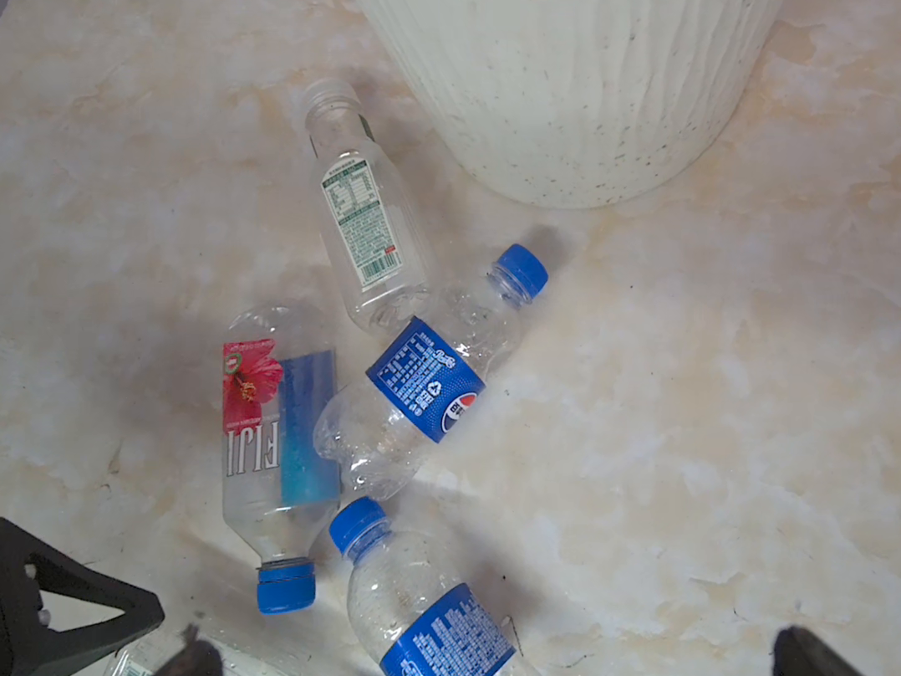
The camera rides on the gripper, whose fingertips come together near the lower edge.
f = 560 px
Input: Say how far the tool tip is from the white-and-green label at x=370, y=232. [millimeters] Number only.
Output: 262
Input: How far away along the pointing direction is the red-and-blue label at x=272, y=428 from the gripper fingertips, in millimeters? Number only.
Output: 200
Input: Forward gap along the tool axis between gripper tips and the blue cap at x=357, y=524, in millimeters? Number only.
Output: 172
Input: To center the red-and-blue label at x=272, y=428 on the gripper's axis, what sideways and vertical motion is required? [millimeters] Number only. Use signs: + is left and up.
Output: [+122, -94]
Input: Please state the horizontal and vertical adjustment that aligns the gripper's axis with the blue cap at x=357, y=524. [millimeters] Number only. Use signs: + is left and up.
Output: [+73, -134]
